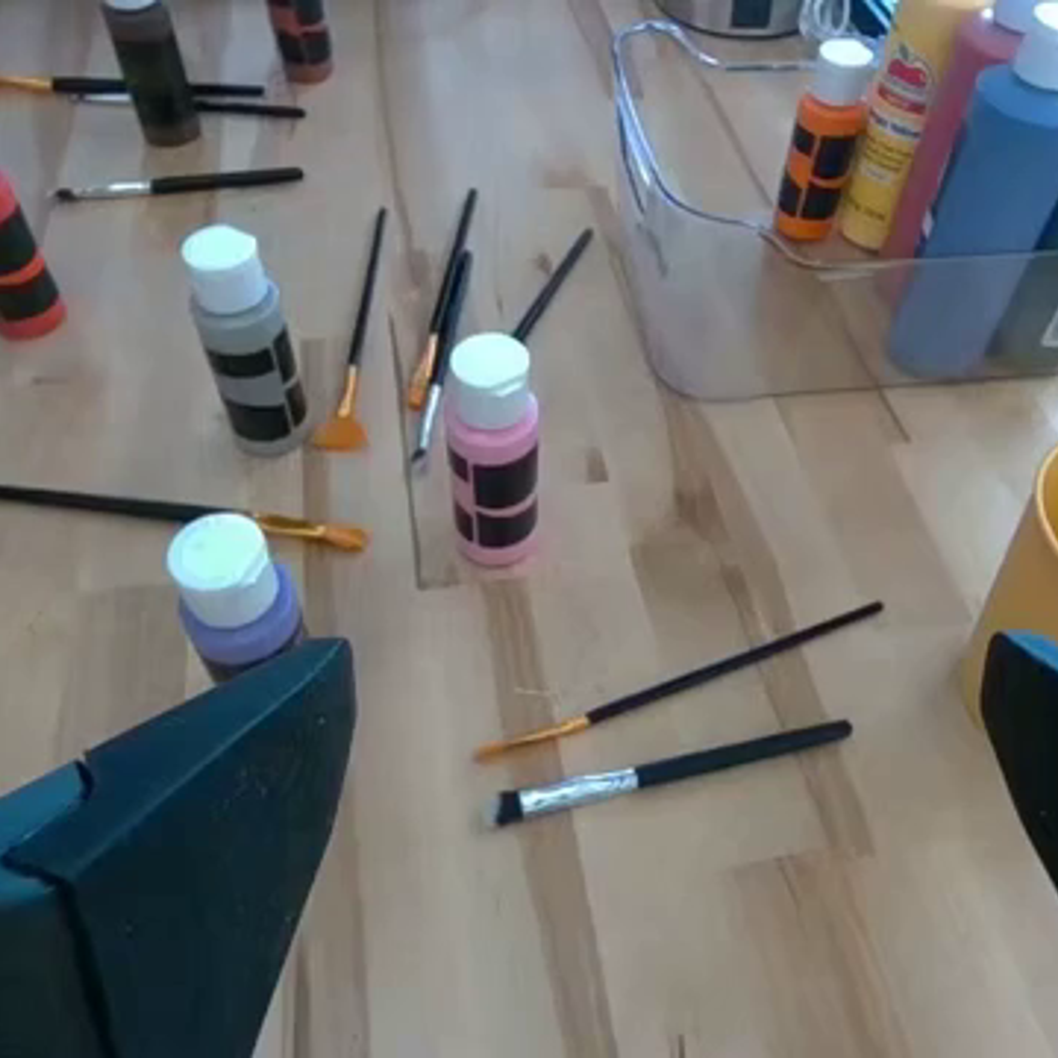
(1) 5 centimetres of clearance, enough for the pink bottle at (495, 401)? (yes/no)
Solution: yes
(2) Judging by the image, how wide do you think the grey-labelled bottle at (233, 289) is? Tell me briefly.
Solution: Just about 3.1 centimetres.
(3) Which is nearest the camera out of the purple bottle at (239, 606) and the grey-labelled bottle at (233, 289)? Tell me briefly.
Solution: the purple bottle
